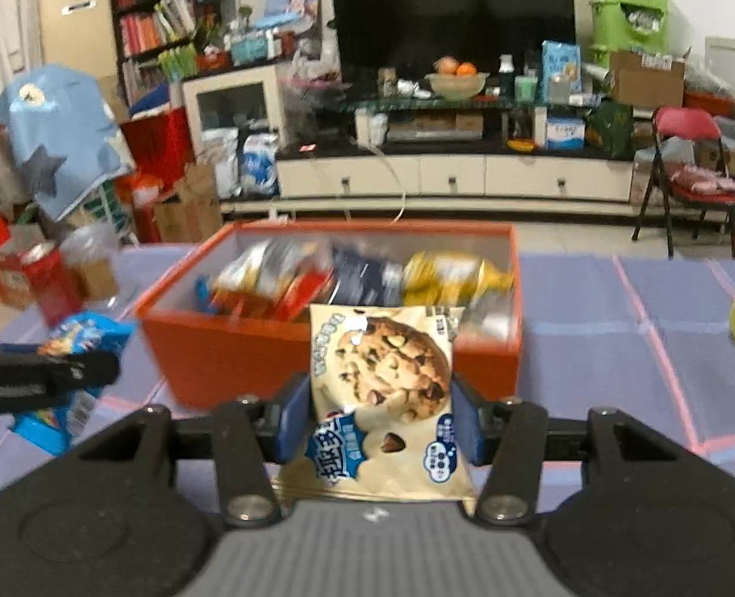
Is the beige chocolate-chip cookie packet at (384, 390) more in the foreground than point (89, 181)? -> Yes.
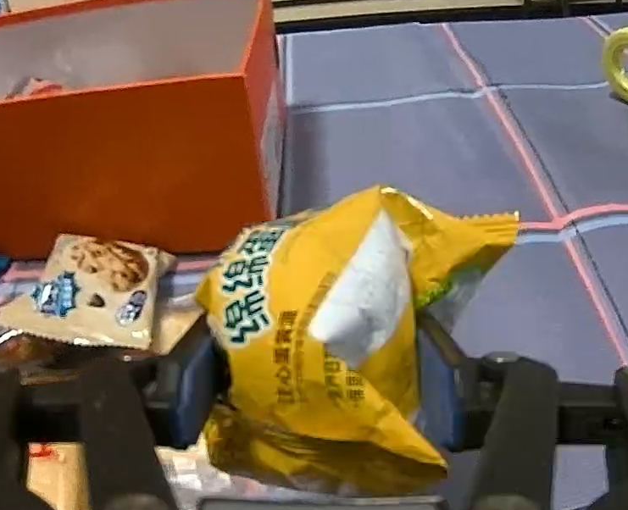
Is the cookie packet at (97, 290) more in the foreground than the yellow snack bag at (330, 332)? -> No.
